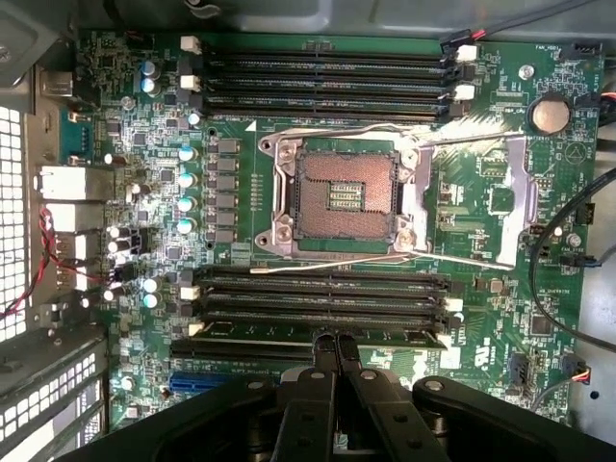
**Question:** the spot at (402,422) further from lens than the spot at (75,123)
(yes/no)
**Answer:** no

**Question:** Where along the depth axis is the spot at (228,219), counting from the camera? Answer in a sentence.
**Answer:** The camera is separated from the spot at (228,219) by 0.220 meters.

**Question:** Tell me if the spot at (199,218) is beyond 0.1 meters from the camera. (yes/no)
**Answer:** yes

**Question:** Let me know the depth of the spot at (549,151). Answer in a sentence.
**Answer:** Relative to the camera, the spot at (549,151) sits at a depth of 0.215 meters.

**Question:** What is the depth value of the spot at (223,218)? Answer in a sentence.
**Answer:** In this image, the depth of the spot at (223,218) is roughly 0.220 meters.

**Question:** distance from camera to the spot at (243,141)? Answer in a sentence.
**Answer:** Along the camera's viewing axis, the spot at (243,141) is 0.221 meters out.

